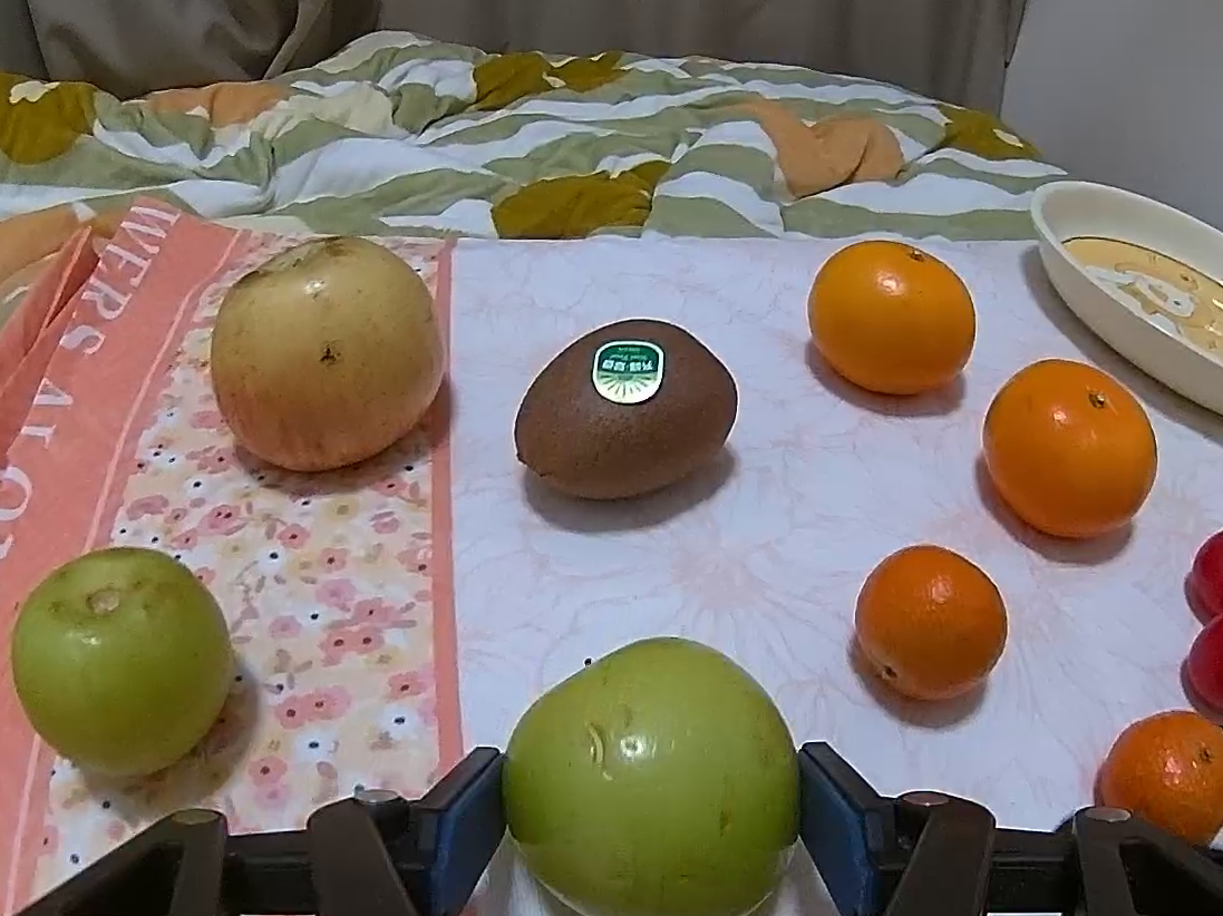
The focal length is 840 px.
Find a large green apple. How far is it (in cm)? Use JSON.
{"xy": [650, 787], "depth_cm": 12.5}
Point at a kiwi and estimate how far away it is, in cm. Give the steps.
Pixel: (625, 425)
Opposite edges: (552, 491), (701, 342)
Size in the image = sqrt((701 - 552)^2 + (491 - 342)^2) = 211 px
Actual size: about 5.9 cm
Distance = focal length * actual size / size in the image = 840 * 5.9 / 211 = 23.5 cm
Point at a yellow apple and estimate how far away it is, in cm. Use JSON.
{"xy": [327, 352], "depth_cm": 20.7}
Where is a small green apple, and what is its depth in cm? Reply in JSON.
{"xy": [120, 659], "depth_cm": 14.5}
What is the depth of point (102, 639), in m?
0.14
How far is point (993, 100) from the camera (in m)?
1.28
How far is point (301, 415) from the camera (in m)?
0.21
